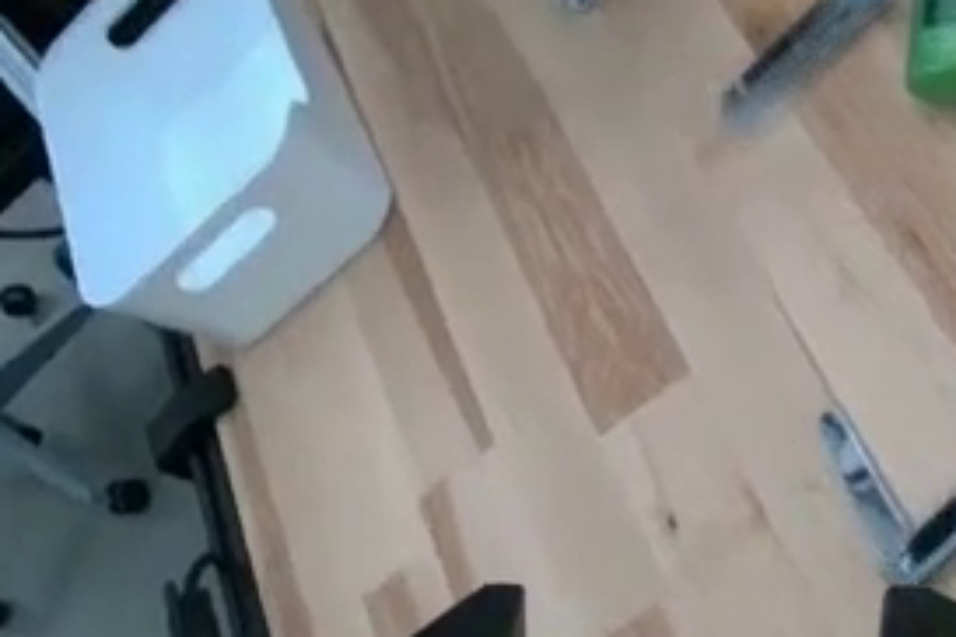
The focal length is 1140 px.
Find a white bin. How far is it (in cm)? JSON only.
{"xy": [194, 124], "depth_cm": 64.7}
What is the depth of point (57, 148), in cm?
58.2
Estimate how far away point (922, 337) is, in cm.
40.4
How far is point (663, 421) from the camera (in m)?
0.449
